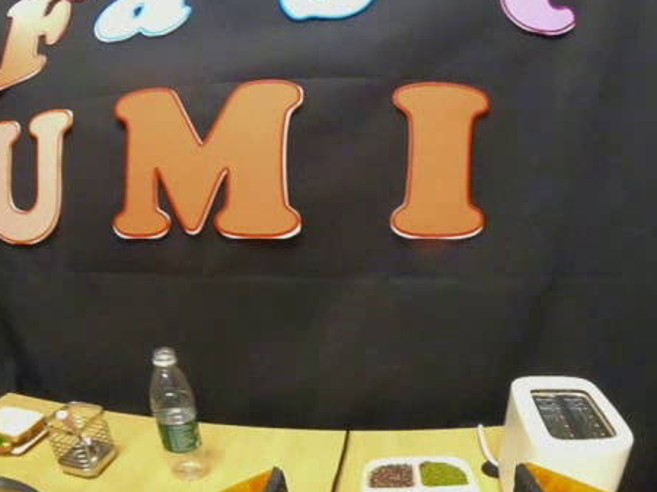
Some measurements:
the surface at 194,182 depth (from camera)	78 cm
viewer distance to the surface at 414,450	64 cm
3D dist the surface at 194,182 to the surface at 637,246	79 cm
